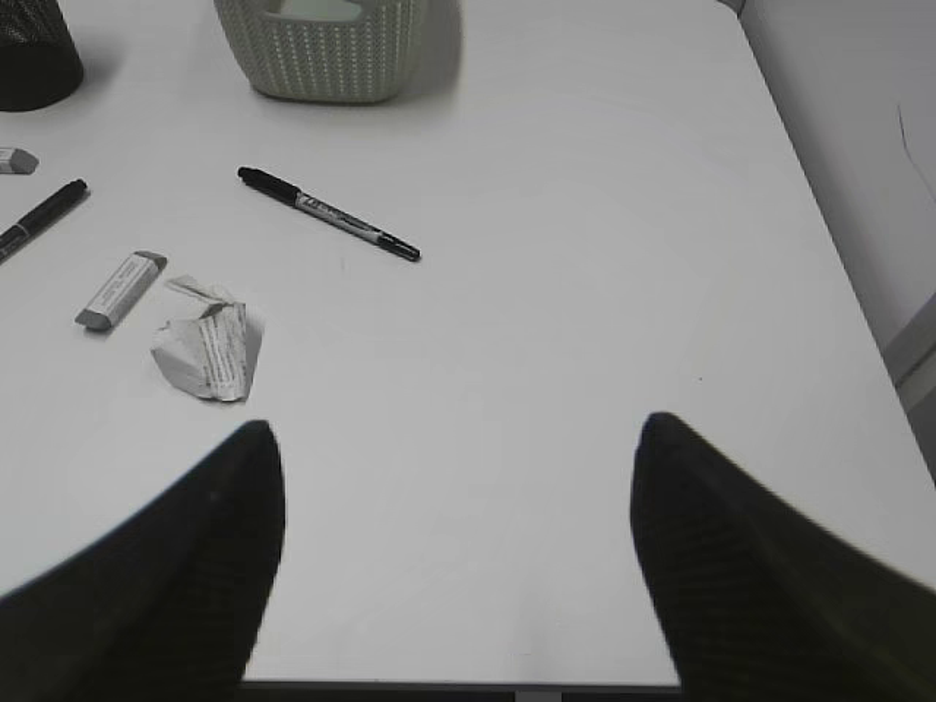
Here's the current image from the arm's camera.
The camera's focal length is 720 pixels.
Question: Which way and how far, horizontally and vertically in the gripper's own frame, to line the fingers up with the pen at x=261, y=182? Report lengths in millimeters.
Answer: Left 126 mm, then down 38 mm.

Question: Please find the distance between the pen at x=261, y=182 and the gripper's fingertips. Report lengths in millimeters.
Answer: Approx. 396 mm.

